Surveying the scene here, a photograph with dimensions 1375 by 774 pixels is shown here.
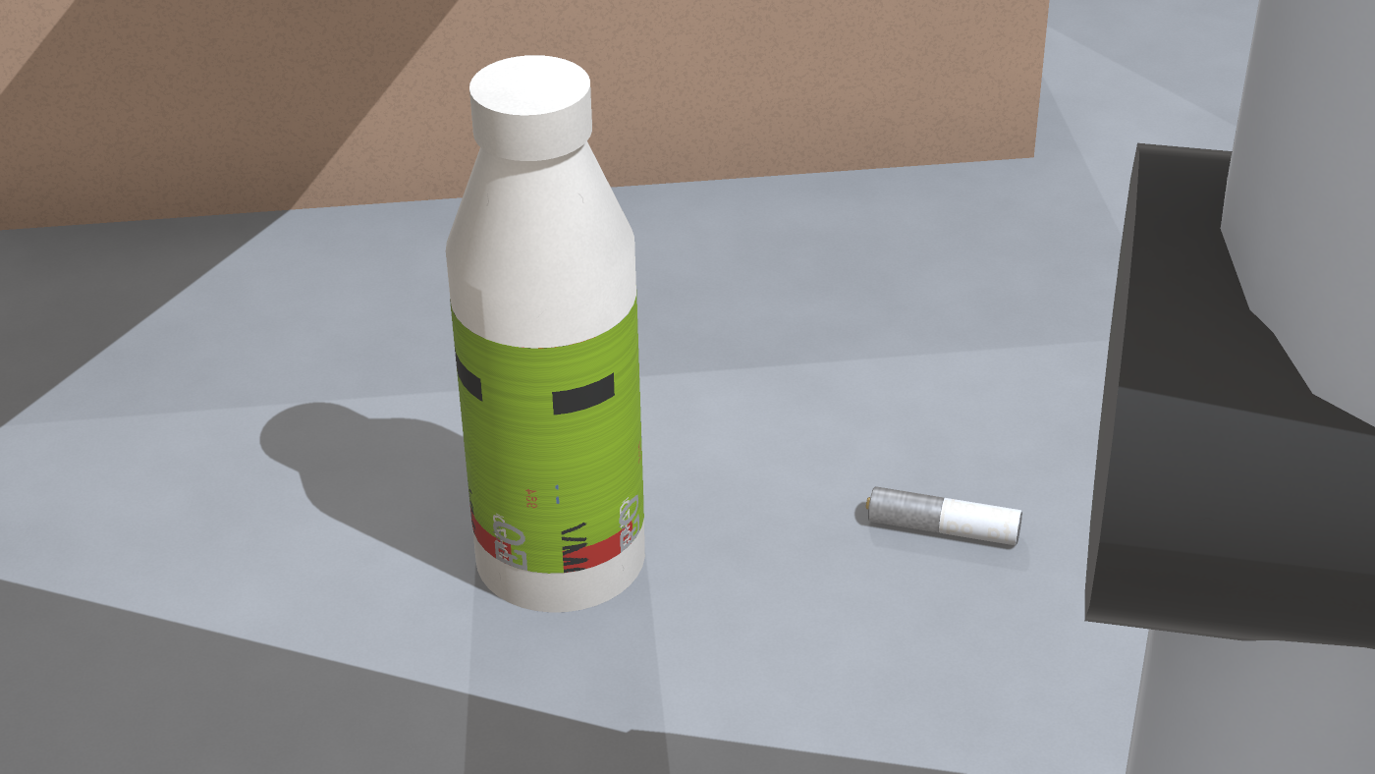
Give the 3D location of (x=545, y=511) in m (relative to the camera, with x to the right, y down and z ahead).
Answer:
(-0.039, 0.034, 0.587)

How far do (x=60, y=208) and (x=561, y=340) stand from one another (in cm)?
29.3

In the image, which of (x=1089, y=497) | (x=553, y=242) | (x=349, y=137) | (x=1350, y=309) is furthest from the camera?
(x=349, y=137)

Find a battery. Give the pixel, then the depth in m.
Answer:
(944, 516), 0.628 m

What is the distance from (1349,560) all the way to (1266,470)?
20 millimetres

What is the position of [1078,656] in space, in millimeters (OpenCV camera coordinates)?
(108, 74, 594)

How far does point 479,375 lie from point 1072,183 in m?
0.303

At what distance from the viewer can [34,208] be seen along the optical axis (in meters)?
0.768

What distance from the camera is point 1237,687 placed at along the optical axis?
1.240 ft

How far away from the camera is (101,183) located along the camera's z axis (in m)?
0.765

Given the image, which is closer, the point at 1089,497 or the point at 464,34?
the point at 1089,497

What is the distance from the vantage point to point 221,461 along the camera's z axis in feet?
2.186

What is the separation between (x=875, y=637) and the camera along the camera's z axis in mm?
601

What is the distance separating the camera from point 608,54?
29.76 inches

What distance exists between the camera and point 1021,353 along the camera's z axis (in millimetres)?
705

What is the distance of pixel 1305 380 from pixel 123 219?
538 mm

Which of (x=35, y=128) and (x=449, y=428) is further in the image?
(x=35, y=128)

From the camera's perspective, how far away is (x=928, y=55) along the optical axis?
2.527 ft
